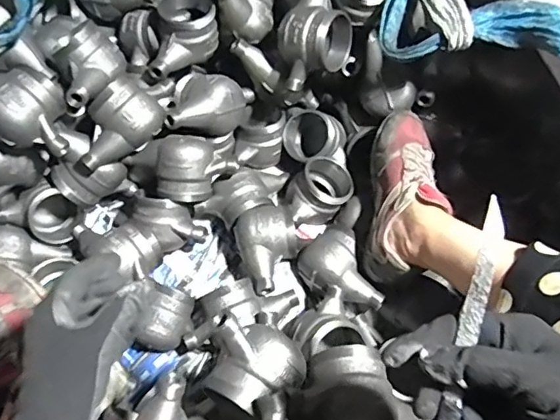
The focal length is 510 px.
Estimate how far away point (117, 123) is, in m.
0.669
